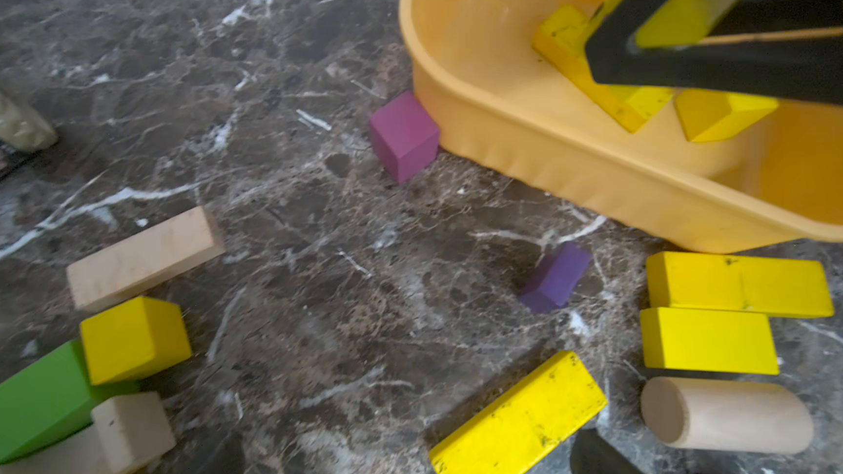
If the robot picked up the magenta cube at 405,132, which horizontal direction would it need to carry it to reach the yellow bar at 782,288?
right
With the magenta cube at 405,132 as the fixed target, is the yellow bar at 782,288 moved down or up in the image?
up
Where is the yellow cube at 134,339 relative to the yellow bar at 782,288 in the image, left or right?
left
In this image, which way should the gripper move vertically to get farther from the orange-yellow tub at 786,182? Answer up or down.
down
Seen in the photo, is the magenta cube at 405,132 positioned left or right of the orange-yellow tub at 786,182?
left
In screen terms, is the orange-yellow tub at 786,182 up or down from the yellow cube at 134,339?
up
